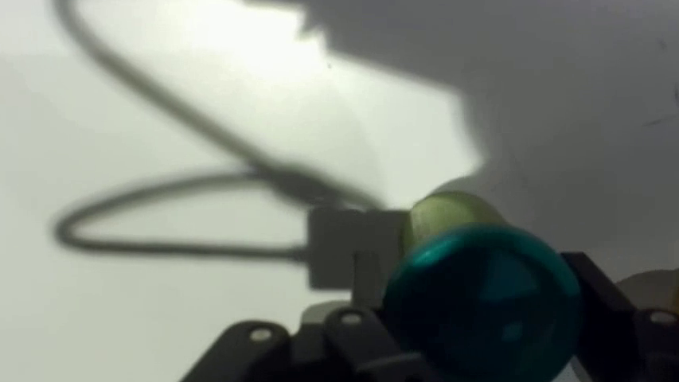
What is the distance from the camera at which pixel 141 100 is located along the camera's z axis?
7.47 inches

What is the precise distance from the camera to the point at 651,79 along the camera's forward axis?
7.04 inches

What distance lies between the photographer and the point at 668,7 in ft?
0.566

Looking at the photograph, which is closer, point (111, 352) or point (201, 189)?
point (201, 189)

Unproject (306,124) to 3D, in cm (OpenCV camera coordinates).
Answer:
(-1.0, -2.1, 18.9)

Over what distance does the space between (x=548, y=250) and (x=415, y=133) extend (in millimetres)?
63

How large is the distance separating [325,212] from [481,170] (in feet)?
0.177

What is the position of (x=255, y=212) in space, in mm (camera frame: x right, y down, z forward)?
(-28, 8, 199)

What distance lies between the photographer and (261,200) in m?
0.198

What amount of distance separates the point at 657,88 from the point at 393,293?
110 millimetres

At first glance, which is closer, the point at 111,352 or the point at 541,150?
the point at 541,150

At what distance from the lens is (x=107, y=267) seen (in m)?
0.208

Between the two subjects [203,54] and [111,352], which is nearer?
[203,54]

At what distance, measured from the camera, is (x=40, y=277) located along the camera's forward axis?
0.692 ft

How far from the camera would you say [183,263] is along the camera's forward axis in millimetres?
206

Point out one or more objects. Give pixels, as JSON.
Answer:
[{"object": "green container", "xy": [458, 212]}]

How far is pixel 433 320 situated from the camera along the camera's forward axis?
15.2cm

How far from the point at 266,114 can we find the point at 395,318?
81 millimetres
